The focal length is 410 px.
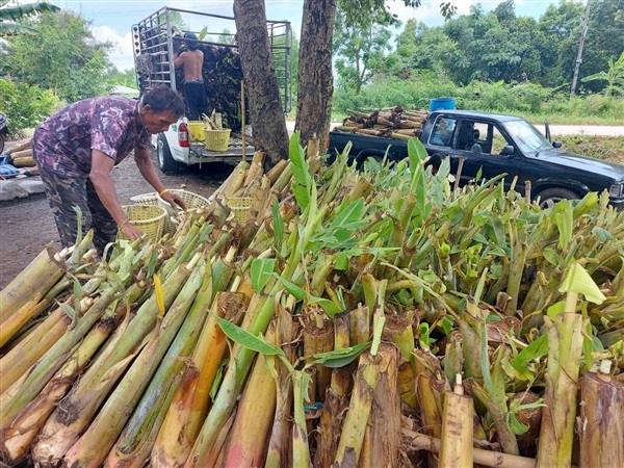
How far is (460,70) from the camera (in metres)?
26.1

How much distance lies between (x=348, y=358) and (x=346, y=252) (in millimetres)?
325

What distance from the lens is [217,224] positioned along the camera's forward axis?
187cm

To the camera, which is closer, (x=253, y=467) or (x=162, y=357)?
(x=253, y=467)

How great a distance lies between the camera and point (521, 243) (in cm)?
150

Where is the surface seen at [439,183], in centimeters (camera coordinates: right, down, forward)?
(66, -26, 212)

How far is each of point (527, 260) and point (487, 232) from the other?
19cm

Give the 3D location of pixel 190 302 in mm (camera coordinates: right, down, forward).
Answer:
(-393, 221, 1330)

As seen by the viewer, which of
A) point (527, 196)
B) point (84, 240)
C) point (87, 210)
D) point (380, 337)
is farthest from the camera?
point (87, 210)

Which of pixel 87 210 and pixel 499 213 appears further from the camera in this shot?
pixel 87 210

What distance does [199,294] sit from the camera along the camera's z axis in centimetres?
134

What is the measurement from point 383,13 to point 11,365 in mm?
6817

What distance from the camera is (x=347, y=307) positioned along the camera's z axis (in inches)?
51.9

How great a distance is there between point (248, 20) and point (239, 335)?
3642mm

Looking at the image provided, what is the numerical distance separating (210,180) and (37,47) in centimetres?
1730

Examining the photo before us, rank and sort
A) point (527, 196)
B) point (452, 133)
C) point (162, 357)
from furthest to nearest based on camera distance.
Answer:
1. point (452, 133)
2. point (527, 196)
3. point (162, 357)

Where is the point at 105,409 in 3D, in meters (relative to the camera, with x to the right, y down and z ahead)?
(-0.59, 0.50, 1.17)

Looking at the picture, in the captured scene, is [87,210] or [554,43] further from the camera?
[554,43]

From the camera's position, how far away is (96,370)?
124cm

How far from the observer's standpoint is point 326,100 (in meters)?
4.14

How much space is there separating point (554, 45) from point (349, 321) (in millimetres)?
32320

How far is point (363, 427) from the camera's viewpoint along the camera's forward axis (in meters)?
0.98

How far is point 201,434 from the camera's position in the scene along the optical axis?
1107 mm
